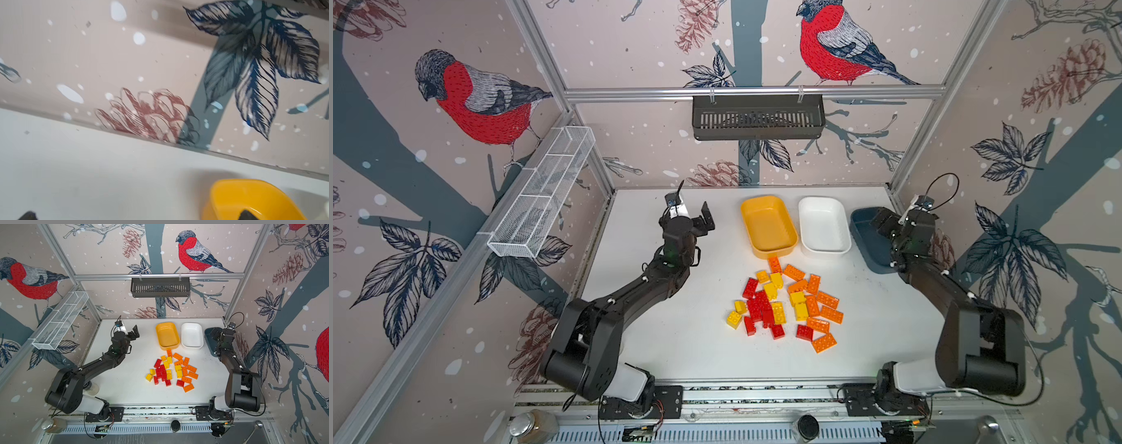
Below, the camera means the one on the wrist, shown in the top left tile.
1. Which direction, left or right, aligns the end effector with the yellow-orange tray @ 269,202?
right
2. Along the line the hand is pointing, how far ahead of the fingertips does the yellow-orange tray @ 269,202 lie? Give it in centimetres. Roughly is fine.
18
